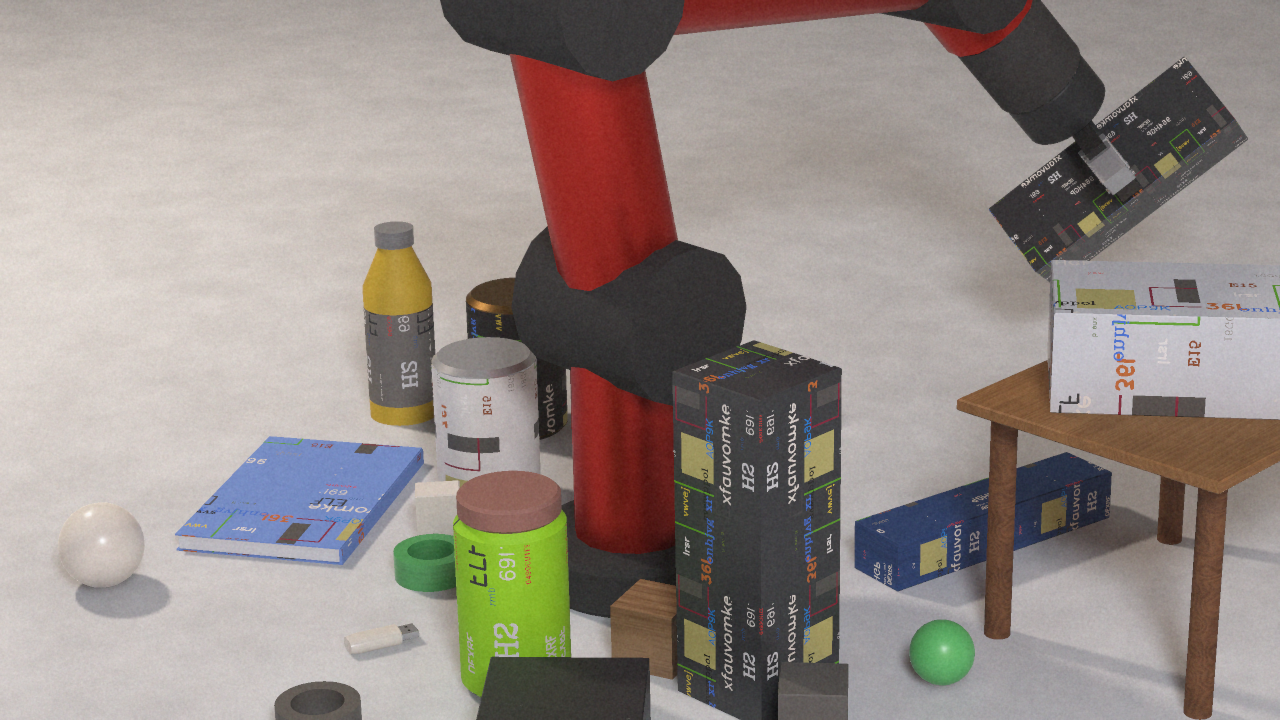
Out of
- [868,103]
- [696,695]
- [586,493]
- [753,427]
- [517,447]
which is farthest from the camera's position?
[868,103]

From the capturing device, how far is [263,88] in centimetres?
288.5

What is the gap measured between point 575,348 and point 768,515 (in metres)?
0.210

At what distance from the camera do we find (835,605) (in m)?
1.477

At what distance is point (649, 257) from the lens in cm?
152.9

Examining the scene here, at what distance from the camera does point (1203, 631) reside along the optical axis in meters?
1.436

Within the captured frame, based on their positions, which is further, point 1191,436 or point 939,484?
point 939,484

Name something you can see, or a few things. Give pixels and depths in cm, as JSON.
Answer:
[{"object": "ball", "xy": [942, 652], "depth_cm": 148.0}]

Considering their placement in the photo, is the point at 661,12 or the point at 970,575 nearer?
the point at 661,12

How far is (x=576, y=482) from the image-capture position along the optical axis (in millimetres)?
1613

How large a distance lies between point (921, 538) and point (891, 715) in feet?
0.596

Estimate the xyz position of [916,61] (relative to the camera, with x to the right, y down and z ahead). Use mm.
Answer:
(330, -356, 2940)

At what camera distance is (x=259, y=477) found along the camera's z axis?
1.789 m

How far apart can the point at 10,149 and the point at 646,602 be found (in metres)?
1.383

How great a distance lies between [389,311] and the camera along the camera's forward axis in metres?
1.875

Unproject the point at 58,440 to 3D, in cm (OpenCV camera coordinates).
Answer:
(-44.7, 6.2, 189.5)

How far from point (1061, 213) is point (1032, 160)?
660 millimetres

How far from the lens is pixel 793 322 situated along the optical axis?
2.106m
